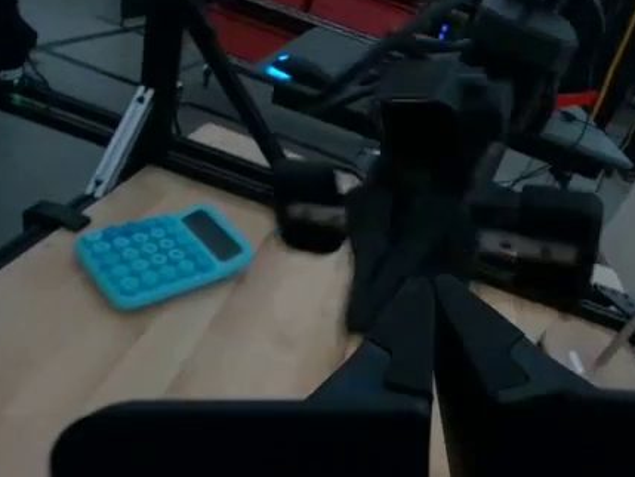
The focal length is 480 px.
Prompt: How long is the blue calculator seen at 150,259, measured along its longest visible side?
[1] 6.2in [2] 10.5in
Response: 1

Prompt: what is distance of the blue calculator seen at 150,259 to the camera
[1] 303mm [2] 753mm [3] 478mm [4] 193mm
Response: 3

